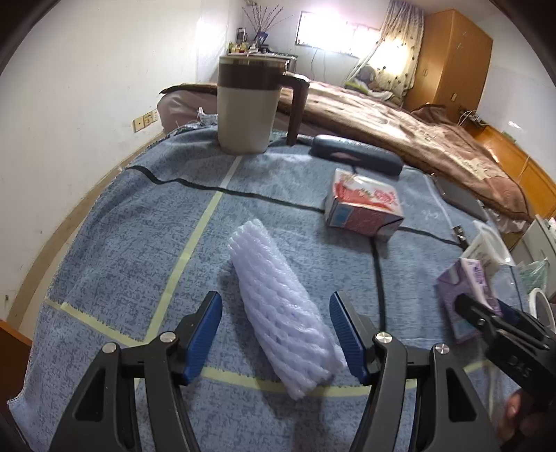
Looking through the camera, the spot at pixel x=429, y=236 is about 206mm away.
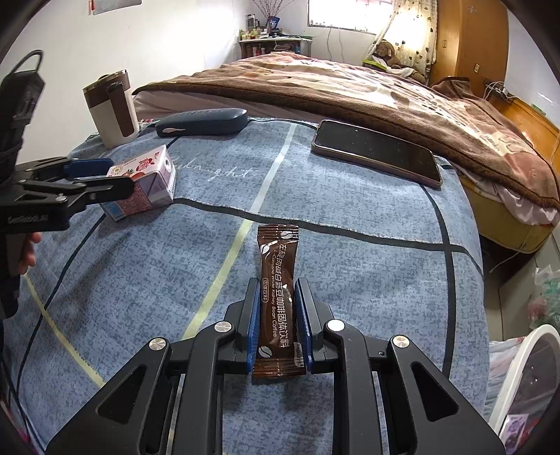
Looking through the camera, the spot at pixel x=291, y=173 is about 191mm away.
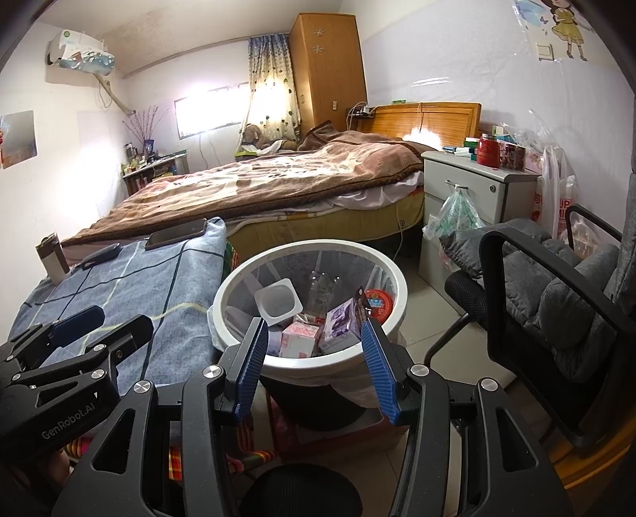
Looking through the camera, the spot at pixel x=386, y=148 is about 1064mm away.
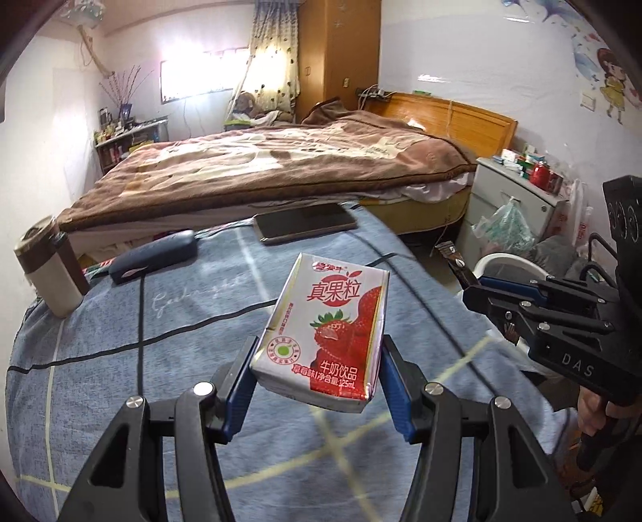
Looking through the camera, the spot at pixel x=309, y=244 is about 346mm away.
